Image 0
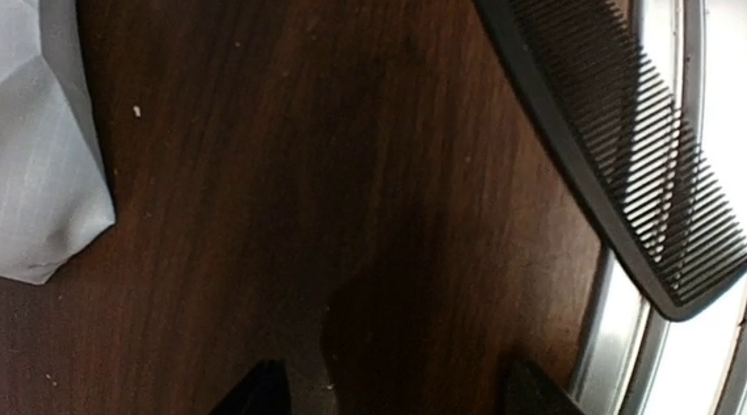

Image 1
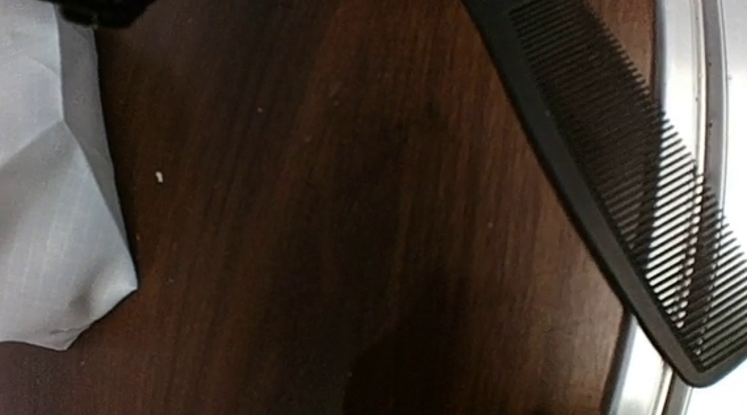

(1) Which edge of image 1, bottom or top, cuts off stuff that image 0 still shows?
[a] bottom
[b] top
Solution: a
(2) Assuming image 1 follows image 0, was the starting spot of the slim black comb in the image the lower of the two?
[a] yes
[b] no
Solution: b
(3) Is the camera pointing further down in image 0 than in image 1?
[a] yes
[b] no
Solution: a
